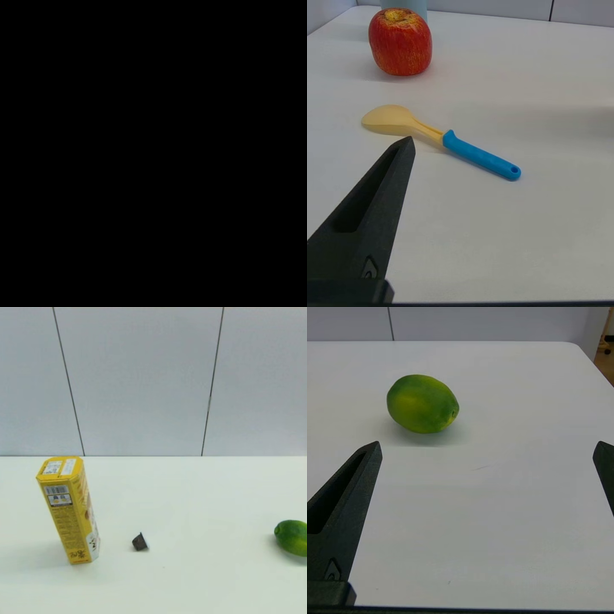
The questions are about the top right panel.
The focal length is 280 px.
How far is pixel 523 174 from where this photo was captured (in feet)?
0.787

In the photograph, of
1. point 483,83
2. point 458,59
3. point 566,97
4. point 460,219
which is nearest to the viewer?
point 460,219

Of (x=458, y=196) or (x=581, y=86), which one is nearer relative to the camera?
(x=458, y=196)

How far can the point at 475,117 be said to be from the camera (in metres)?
0.308

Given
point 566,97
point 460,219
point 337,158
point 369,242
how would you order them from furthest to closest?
point 566,97 > point 337,158 > point 460,219 > point 369,242

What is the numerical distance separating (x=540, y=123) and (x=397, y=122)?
151 millimetres

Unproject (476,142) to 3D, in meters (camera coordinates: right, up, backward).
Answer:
(0.017, 0.011, -0.276)

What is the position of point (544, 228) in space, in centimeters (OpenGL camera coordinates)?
(6.3, -5.6, -19.8)

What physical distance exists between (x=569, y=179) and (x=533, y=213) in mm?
53

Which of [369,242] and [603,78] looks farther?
[603,78]

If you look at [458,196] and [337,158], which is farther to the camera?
[337,158]

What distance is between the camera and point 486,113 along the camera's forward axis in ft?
1.026

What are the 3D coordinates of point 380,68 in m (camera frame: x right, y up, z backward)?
(-0.101, 0.110, -0.375)

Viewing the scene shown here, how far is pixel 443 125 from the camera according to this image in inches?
11.70

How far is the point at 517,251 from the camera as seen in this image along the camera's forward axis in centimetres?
18.5

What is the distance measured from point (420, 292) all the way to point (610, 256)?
0.421 feet

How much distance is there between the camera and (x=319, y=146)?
277mm

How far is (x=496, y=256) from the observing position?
0.184 metres

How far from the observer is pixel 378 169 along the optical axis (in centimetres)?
10.2

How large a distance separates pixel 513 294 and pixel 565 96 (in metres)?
0.260

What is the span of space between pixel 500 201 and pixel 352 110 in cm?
20.0

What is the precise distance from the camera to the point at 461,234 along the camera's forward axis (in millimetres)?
199

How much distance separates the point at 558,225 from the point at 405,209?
0.117 metres
